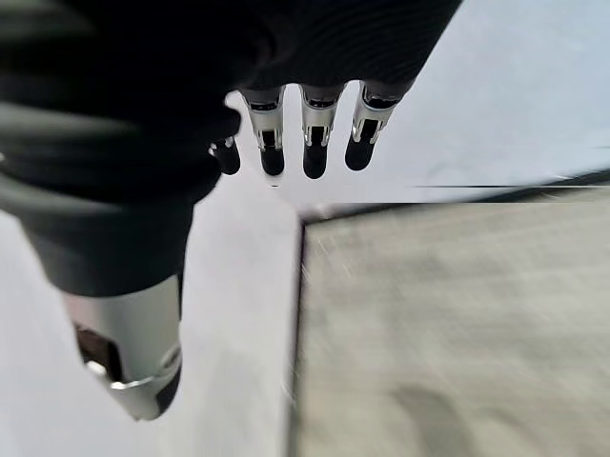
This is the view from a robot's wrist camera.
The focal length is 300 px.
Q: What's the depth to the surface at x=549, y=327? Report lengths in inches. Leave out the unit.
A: 23.1
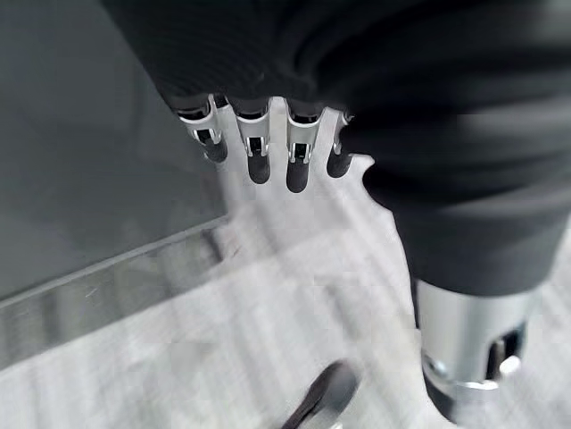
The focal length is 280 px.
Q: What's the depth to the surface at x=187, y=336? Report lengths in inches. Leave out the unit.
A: 23.3
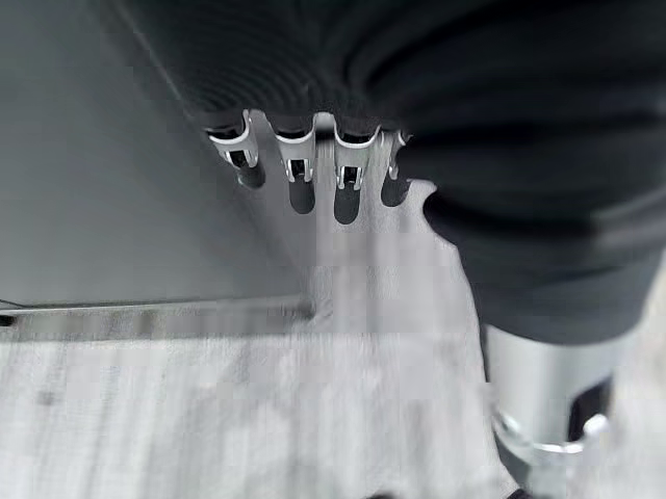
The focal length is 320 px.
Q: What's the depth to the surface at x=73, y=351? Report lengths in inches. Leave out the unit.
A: 26.8
